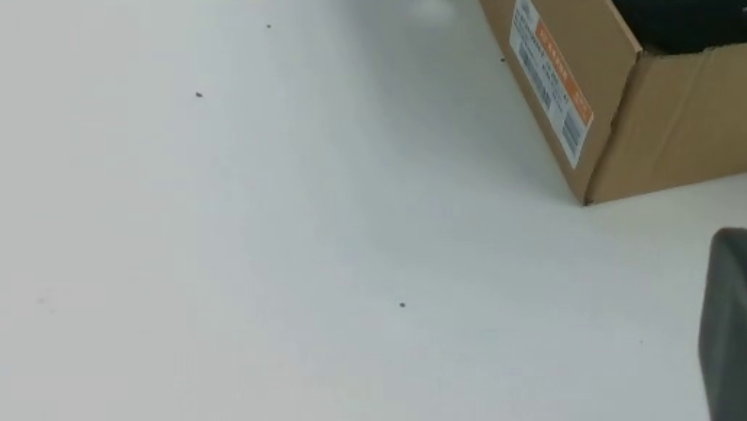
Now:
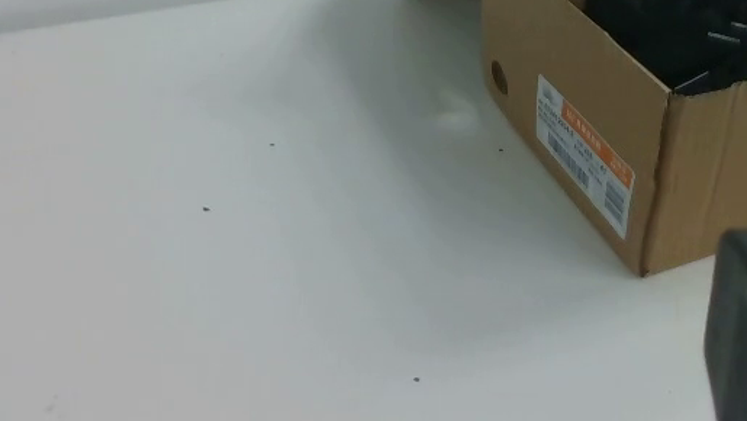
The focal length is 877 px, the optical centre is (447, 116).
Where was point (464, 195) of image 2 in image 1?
[428, 94]
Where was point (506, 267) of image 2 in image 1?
[457, 179]
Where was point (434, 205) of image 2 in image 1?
[397, 101]
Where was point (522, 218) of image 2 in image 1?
[482, 127]
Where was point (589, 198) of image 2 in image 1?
[549, 119]
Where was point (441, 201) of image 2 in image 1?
[405, 98]
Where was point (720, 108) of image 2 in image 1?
[689, 67]
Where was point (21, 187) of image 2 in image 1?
out of view
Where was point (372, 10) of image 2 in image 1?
out of view
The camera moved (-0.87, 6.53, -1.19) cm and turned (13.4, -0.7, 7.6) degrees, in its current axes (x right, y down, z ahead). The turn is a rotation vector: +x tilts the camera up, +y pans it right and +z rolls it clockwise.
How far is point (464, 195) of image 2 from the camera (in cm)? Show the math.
Same point in image 1: (428, 94)
Lens distortion: small
Without the rotation = (428, 94) rotated by (-13.4, 0.7, -7.6) degrees = (449, 303)
Disparity in y = 303 − 195 = 108 px
Pixels from centre = 303 − 116 = 187 px
Depth = (focal length × move down − pixels from centre × move ahead) / disparity = (877 × 6.53 − 187 × (-1.19)) / 108 = (5726.81 − (-222.53)) / 108 = 5949.34 / 108 = 55.1 cm
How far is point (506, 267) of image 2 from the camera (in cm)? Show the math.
Same point in image 1: (457, 179)
Lens distortion: small
Without the rotation = (457, 179) rotated by (-13.4, 0.7, -7.6) degrees = (491, 389)
Disparity in y = 389 − 267 = 122 px
Pixels from centre = 389 − 116 = 273 px
Depth = (focal length × move down − pixels from centre × move ahead) / disparity = (877 × 6.53 − 273 × (-1.19)) / 122 = (5726.81 − (-324.87)) / 122 = 6051.68 / 122 = 49.6 cm
